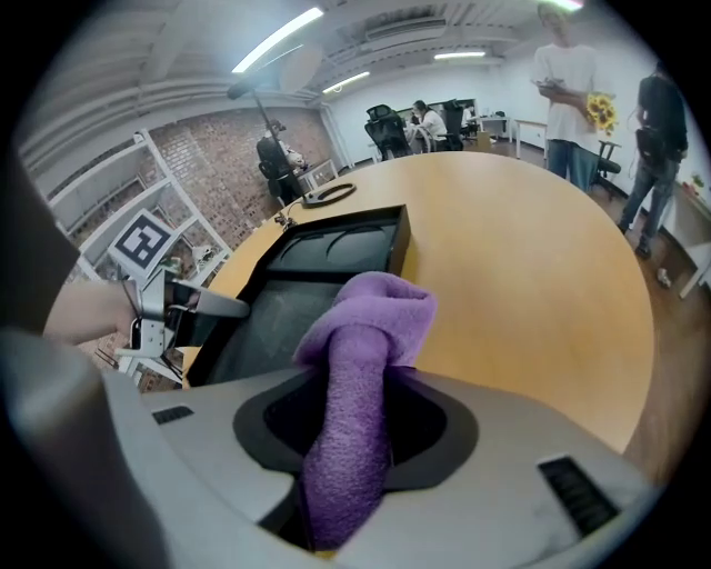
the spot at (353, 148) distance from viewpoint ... 4.08 m.
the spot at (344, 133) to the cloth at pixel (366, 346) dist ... 5.60 m.
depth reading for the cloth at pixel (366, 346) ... 0.09 m.
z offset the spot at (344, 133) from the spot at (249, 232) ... 1.73 m.
